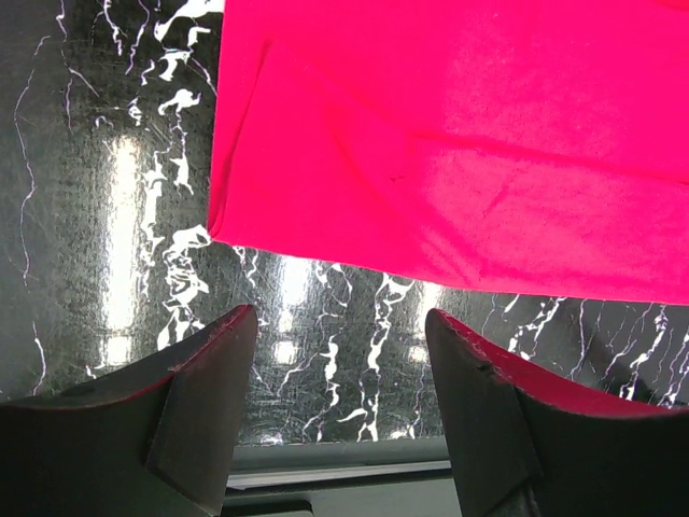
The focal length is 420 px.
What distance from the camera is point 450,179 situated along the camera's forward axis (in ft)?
0.946

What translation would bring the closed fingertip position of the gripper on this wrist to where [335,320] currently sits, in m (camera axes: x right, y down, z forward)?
(-0.006, 0.021, 0.146)

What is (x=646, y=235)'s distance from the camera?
354mm

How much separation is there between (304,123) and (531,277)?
0.213 meters

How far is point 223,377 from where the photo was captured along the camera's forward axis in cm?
10.9

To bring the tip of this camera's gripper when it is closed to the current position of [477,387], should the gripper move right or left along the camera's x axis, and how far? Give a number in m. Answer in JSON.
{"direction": "right", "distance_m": 0.032}

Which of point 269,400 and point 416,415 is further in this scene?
point 416,415

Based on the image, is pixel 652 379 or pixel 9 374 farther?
pixel 652 379

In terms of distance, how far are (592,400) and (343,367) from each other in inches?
9.75

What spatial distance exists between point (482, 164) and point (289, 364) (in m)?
0.195

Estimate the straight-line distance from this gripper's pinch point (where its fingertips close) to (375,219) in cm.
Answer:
14.1

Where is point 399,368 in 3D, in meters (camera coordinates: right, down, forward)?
(0.041, 0.082, 0.324)

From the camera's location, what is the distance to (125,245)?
24.1 centimetres

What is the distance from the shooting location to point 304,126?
251 millimetres

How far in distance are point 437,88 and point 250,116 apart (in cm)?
12.1

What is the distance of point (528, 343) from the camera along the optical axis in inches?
14.00

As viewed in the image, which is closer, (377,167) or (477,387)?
(477,387)

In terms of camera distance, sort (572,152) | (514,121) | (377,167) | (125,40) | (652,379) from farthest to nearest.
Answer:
1. (652,379)
2. (572,152)
3. (514,121)
4. (377,167)
5. (125,40)

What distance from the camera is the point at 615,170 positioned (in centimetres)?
32.8

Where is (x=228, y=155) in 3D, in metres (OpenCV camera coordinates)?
(-0.068, -0.062, 0.243)

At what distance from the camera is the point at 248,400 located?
0.962ft

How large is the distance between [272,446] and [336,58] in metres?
0.270

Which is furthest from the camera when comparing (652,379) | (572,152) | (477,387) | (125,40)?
(652,379)

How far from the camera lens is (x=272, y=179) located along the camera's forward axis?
253mm

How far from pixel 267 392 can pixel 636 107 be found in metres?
0.349

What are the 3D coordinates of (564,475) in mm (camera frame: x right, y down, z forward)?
(32, 31, 61)

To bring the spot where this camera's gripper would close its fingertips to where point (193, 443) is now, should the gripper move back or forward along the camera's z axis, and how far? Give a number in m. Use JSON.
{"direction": "back", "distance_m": 0.061}
